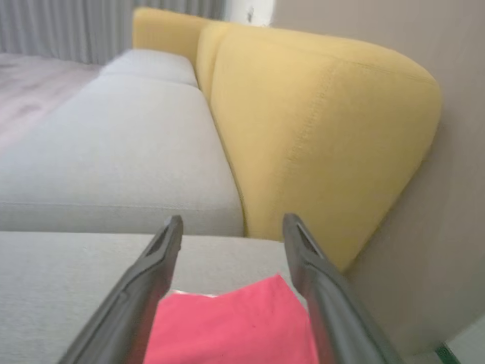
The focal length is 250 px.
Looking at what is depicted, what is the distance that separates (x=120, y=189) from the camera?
486 mm

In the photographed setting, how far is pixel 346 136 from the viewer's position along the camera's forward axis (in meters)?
0.44

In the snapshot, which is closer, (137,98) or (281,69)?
(281,69)

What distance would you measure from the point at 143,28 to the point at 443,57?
95.60 inches

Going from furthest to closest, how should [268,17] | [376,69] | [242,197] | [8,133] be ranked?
[268,17] > [8,133] > [242,197] > [376,69]

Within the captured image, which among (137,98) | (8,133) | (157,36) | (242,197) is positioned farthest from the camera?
(157,36)

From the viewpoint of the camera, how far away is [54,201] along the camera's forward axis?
438 mm

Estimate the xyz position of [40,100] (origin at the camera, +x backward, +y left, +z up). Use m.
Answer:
(-1.717, 1.446, 0.588)

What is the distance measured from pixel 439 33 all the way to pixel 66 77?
9.168ft

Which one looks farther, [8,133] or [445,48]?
[8,133]

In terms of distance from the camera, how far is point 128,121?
0.74 metres

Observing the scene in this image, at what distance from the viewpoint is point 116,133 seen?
65.8 centimetres

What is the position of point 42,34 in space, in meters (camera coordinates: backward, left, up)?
(-2.778, 2.293, 1.706)

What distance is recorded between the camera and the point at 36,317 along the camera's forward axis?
0.23 meters

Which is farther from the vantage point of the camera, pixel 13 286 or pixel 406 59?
pixel 406 59

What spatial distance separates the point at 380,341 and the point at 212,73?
1.57 m

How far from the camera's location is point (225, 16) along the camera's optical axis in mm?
2934

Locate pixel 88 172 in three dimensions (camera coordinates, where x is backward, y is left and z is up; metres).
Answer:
(-0.497, 0.317, 0.019)

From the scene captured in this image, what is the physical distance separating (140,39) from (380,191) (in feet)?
8.22

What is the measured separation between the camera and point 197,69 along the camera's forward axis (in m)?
2.03

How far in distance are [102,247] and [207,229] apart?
225 millimetres

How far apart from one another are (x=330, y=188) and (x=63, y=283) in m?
0.45

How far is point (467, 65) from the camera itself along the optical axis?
0.47 m
